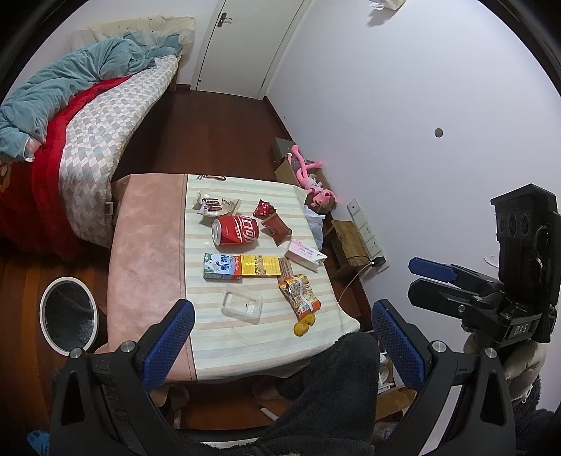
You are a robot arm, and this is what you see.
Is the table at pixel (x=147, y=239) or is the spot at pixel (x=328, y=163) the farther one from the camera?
spot at pixel (x=328, y=163)
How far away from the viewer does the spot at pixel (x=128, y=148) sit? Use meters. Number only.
1.116
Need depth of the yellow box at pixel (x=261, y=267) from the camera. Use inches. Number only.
20.7
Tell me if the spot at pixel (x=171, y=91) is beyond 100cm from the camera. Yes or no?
Yes
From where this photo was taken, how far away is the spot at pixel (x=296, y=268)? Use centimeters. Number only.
57.7
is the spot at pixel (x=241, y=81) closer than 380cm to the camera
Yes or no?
Yes
